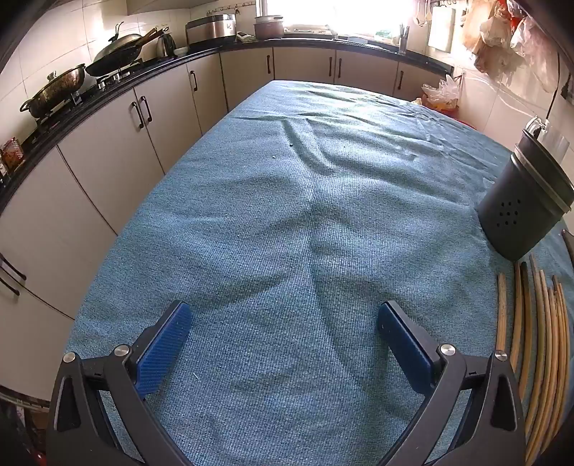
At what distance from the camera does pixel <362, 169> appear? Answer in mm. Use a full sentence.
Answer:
Measured from the camera, pixel <362, 169> is 184 mm away.
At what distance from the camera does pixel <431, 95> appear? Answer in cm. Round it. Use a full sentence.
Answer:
From where the picture was taken, pixel <431, 95> is about 77 cm away.
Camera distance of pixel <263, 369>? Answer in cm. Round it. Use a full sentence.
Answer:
Relative to the camera, pixel <263, 369> sits at a depth of 9 cm.
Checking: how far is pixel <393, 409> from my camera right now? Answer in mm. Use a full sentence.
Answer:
The camera is separated from pixel <393, 409> by 76 mm.
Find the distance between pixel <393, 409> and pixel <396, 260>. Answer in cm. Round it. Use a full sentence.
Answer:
The straight-line distance between pixel <393, 409> and pixel <396, 260> is 9 cm.
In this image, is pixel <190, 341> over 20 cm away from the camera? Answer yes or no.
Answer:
No.
